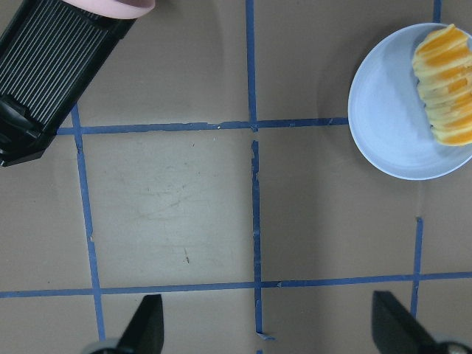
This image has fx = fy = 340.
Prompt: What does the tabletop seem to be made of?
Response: Brown wood or laminate

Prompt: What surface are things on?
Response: They are on a brownish tabletop marked with a grid of blue tape.

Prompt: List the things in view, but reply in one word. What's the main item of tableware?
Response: Plate

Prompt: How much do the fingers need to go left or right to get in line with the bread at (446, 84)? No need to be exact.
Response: Right by 24 centimeters

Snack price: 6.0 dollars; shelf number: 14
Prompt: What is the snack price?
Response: The snack price is 6.0 dollars.

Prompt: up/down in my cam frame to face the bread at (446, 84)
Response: Up

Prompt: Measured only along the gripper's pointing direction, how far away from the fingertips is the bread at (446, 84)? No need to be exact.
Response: Approx. 27 centimeters

